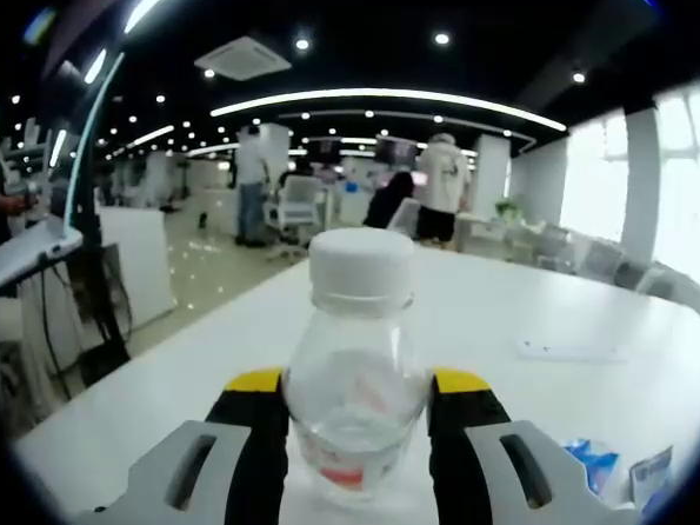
camera depth of the surface at (235, 234): 3.27 meters
distant one of the surface at (242, 267), the surface at (533, 208): the surface at (533, 208)
point-to-point distance the surface at (533, 208)–the surface at (333, 427): 5.55 meters
the surface at (333, 427) z-depth: 0.08 meters
lens-to-surface at (292, 192) distance: 2.51 meters
